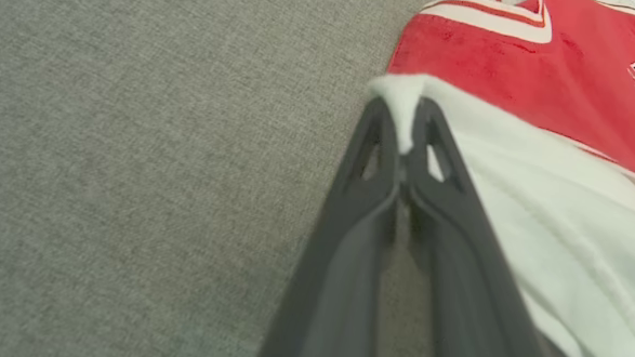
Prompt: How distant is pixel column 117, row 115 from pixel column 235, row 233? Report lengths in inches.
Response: roughly 2.1 inches

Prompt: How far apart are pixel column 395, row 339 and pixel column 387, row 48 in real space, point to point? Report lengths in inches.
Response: roughly 4.9 inches

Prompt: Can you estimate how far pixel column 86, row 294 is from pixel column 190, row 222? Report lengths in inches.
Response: roughly 1.3 inches

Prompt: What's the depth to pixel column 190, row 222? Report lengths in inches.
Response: roughly 6.6 inches

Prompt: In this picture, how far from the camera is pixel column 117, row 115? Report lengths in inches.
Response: roughly 6.8 inches

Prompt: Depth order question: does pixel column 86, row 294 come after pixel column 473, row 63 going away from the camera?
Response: no

